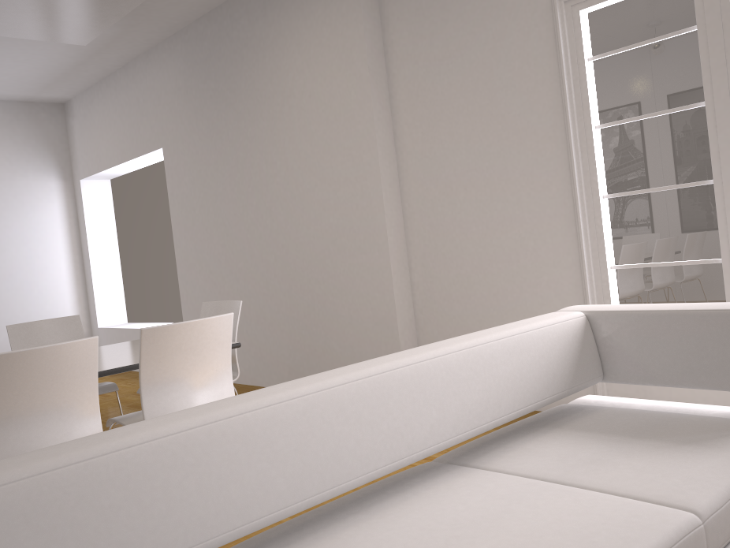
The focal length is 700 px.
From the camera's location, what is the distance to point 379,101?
506 cm

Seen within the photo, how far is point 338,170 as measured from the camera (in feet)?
17.6

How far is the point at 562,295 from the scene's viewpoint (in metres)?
4.25

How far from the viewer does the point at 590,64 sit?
3997 millimetres

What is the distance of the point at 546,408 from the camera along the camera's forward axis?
4.43 metres

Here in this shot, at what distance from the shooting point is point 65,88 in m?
8.51

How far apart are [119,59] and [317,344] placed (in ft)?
13.5

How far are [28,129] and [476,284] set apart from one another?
22.4 ft

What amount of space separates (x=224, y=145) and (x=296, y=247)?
4.53ft

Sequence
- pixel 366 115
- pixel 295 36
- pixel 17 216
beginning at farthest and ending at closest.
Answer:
pixel 17 216
pixel 295 36
pixel 366 115

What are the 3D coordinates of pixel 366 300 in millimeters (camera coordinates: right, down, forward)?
(15, 196, 5285)

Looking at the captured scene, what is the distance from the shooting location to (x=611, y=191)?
399 centimetres

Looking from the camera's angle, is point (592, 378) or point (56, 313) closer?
point (592, 378)

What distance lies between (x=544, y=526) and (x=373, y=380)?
528 mm

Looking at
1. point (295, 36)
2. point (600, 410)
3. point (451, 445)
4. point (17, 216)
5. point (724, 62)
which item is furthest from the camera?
point (17, 216)

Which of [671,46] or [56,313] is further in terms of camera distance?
[56,313]

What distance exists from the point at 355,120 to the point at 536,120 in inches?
57.6

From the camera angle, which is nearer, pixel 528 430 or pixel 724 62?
pixel 528 430

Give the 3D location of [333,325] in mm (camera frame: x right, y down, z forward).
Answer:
(-249, 409, 5609)

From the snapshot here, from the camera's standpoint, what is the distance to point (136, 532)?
1.31 metres

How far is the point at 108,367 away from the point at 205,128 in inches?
146

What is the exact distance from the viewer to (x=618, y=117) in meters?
3.91

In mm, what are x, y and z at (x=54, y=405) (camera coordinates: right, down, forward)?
(-1263, 535, 2876)
